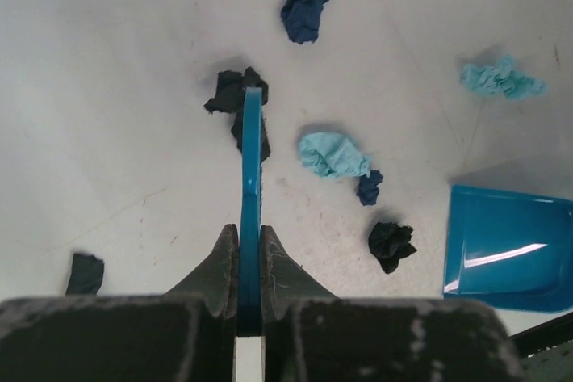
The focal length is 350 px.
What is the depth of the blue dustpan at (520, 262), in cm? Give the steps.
Actual size ≈ 12.1 cm
Edges: (514, 308), (529, 195)
Apparent size = √((529 − 514)² + (308 − 195)²) = 114 px
Depth = focal length × actual size / apparent size = 350 × 12.1 / 114 = 37.1 cm
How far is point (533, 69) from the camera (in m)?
0.322
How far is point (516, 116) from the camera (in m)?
0.331
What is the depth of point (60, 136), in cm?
32.8
